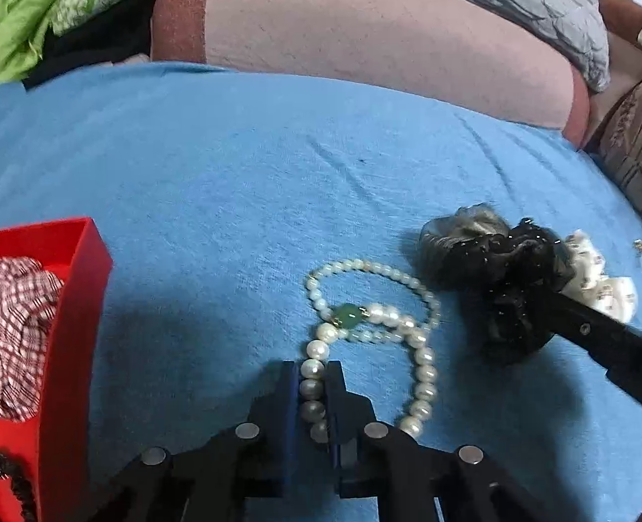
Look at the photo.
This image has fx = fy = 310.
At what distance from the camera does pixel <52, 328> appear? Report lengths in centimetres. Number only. 7.9
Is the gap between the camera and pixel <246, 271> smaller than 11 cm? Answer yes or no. no
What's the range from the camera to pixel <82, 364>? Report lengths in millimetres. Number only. 97
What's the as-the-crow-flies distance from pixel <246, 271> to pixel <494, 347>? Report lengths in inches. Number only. 5.3
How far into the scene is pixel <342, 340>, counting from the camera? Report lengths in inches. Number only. 5.4
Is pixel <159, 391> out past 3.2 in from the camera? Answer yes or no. yes
